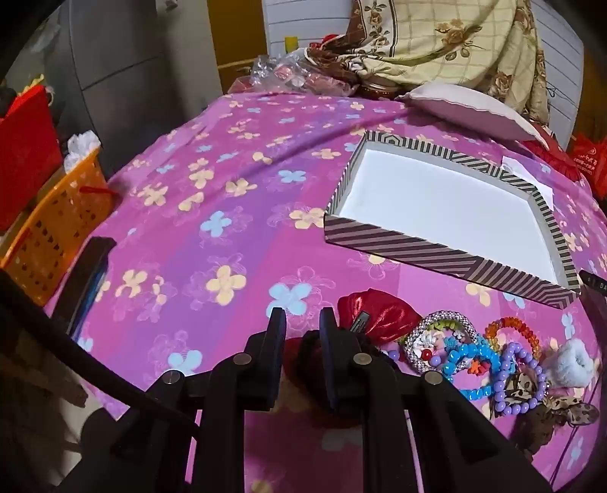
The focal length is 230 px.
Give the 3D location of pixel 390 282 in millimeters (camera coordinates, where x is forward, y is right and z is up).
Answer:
(200, 79, -25)

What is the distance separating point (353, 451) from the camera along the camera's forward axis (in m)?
0.115

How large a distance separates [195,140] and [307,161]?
31.4 centimetres

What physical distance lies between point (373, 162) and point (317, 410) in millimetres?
325

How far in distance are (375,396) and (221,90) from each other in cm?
162.7

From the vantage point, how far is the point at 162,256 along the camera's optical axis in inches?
9.28

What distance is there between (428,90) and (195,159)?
53.7 cm

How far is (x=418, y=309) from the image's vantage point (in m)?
0.181

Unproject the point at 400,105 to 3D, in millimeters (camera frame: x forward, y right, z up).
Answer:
(533, 281, 433)

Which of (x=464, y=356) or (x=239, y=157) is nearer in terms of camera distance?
(x=464, y=356)

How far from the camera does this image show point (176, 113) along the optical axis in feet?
3.451

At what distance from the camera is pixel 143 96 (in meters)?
0.769

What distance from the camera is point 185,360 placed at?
16.3 cm

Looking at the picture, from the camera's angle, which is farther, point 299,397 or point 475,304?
point 475,304

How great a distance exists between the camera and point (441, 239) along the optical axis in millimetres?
225

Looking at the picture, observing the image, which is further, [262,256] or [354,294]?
[262,256]

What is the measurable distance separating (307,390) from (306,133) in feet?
1.238

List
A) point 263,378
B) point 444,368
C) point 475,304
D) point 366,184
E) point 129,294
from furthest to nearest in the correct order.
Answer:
point 366,184 > point 129,294 > point 475,304 > point 444,368 > point 263,378

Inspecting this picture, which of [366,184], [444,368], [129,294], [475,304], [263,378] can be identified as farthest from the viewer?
[366,184]

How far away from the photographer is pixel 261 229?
0.251 meters

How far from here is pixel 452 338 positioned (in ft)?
0.496

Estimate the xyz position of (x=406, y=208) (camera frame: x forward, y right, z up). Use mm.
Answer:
(258, 123, 56)

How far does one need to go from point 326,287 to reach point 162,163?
1.437 feet
